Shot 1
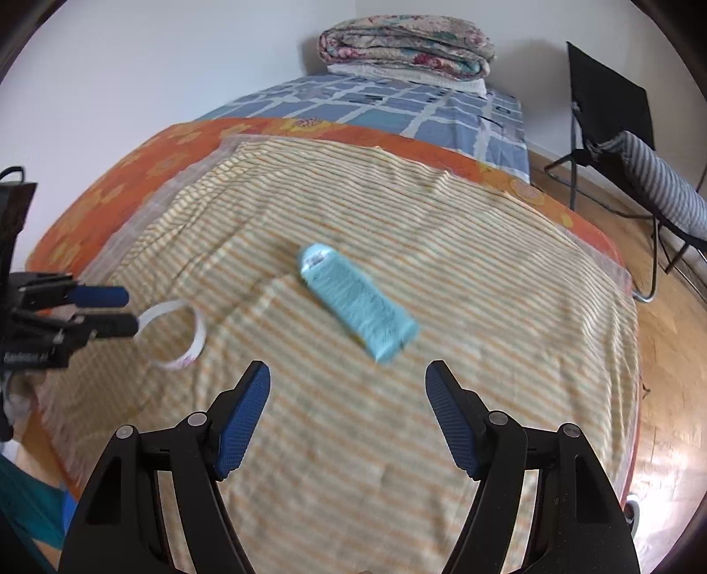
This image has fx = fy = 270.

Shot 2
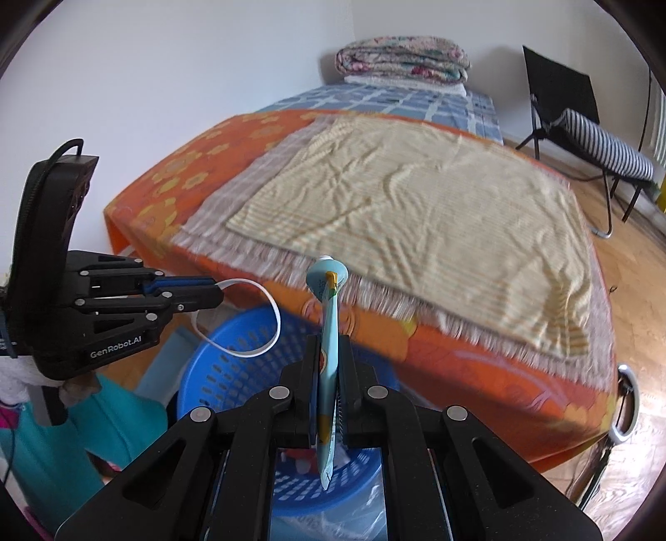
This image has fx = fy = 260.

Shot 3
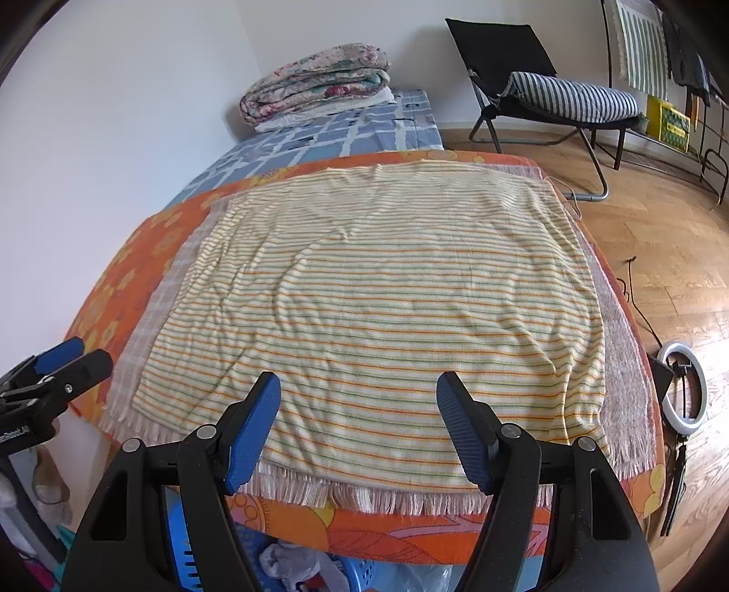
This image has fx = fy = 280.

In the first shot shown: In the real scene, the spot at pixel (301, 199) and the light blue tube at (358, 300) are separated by 13.9 centimetres, point to point.
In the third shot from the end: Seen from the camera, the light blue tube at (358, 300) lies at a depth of 18.6 centimetres.
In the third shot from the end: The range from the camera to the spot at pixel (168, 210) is 27.1 centimetres.
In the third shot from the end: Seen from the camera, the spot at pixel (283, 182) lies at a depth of 28.3 centimetres.
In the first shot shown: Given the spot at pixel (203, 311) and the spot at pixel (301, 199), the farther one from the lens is the spot at pixel (301, 199).
